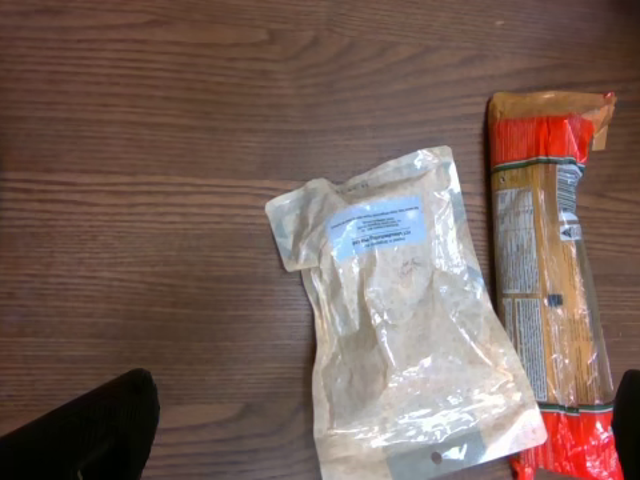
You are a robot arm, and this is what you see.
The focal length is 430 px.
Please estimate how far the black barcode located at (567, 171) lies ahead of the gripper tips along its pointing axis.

230 mm.

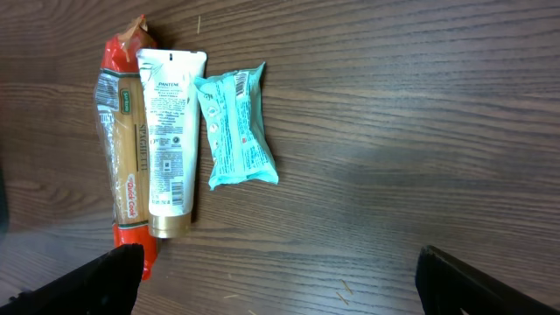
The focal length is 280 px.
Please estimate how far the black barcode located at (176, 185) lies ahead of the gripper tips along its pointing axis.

204 mm.

